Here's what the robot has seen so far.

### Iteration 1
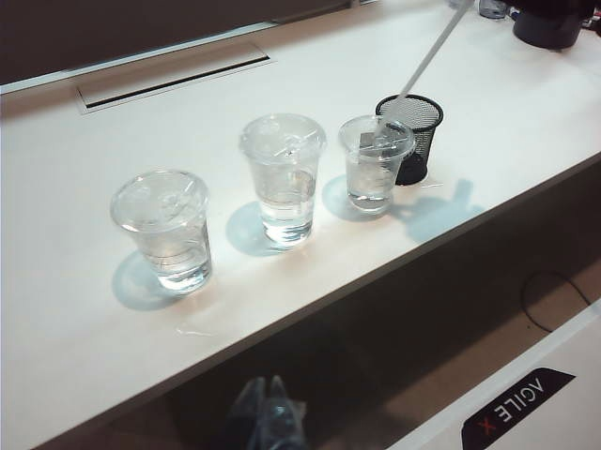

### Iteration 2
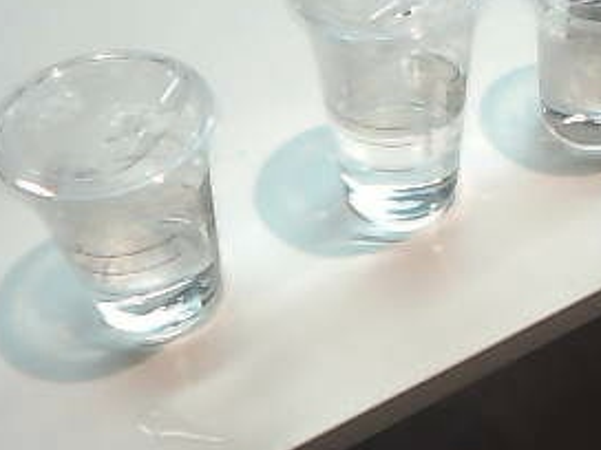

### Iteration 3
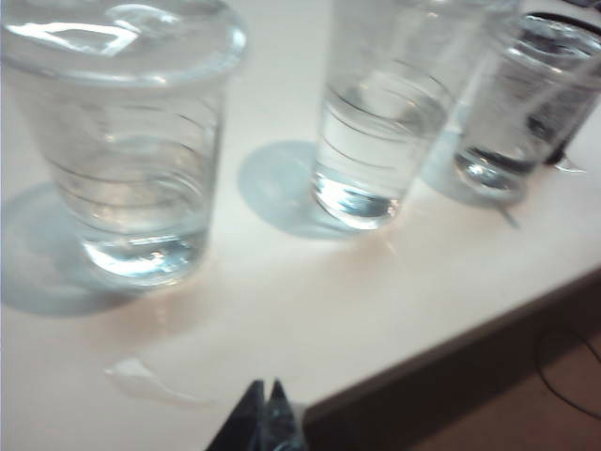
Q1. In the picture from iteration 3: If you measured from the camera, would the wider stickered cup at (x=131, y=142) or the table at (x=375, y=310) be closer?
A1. the wider stickered cup

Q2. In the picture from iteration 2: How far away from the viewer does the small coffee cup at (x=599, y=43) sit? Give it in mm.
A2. ~502 mm

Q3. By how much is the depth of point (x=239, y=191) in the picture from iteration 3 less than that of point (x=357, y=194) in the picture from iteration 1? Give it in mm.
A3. 285 mm

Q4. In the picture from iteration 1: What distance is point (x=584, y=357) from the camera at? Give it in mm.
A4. ~447 mm

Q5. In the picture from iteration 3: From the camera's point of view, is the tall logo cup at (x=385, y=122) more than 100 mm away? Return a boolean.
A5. true

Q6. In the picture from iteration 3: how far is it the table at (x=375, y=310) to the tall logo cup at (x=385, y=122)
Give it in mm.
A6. ~104 mm

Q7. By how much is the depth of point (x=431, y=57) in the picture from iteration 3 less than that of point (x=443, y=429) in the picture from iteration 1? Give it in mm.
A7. 205 mm

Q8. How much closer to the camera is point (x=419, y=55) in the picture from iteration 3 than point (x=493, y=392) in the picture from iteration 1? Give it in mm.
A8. 230 mm

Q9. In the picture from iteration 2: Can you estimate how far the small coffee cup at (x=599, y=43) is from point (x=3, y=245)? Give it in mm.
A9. ~341 mm

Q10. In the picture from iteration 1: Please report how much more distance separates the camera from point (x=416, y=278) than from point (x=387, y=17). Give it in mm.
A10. ~344 mm

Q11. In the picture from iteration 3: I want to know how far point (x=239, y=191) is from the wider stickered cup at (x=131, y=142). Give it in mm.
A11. ~140 mm

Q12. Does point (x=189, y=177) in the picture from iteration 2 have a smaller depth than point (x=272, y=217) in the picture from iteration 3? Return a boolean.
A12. false

